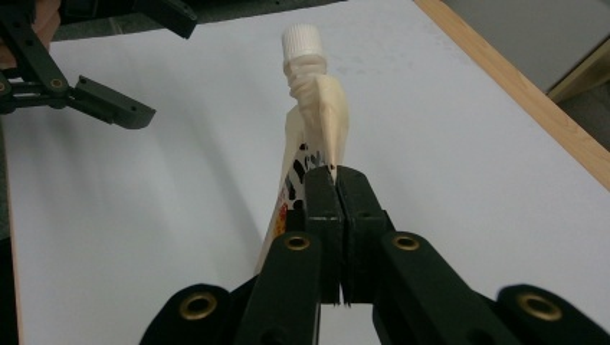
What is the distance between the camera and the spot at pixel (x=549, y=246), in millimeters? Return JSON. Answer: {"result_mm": 274}
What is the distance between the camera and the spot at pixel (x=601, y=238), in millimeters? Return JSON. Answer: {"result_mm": 286}
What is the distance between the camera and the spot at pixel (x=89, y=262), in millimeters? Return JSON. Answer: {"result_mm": 215}
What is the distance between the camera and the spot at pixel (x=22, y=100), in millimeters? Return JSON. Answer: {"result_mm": 159}
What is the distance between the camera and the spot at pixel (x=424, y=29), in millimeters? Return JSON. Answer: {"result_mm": 425}
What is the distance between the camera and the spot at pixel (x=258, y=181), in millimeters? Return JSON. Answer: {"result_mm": 268}
